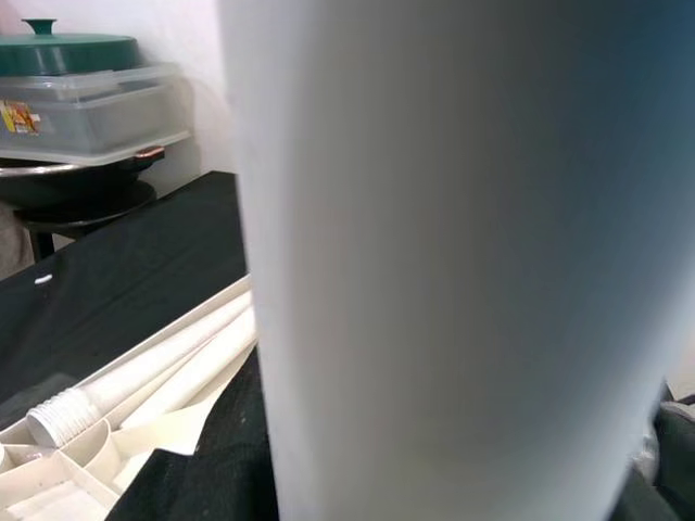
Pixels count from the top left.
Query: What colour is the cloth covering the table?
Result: Black
Query: Pixel (376, 81) vs pixel (37, 230): is the first one nearer the camera?
Result: Yes.
Query: Need the farther of the point at (77, 87) and the point at (456, 261) from the camera.
Result: The point at (77, 87).
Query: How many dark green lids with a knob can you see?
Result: One
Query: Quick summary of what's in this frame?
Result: A large blurry pale grey surface blocks much of the view, with a black-covered table, a white divided tray holding white tubes, and stacked kitchenware behind it.
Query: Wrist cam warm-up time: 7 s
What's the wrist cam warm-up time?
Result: 7 s
Query: How far away from the viewer does pixel (648, 162) sit?
Result: 1.8 in.
Query: How far away from the viewer does pixel (596, 17) sit?
Result: 1.6 in.
